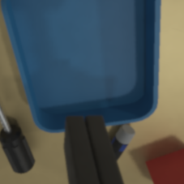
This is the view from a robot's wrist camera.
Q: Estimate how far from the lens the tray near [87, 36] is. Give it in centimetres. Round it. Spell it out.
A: twenty-two centimetres
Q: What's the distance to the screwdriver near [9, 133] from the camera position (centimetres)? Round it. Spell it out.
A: twenty-five centimetres
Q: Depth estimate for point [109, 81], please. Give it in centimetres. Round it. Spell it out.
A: twenty-five centimetres
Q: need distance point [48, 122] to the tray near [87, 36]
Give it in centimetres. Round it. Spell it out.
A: nine centimetres
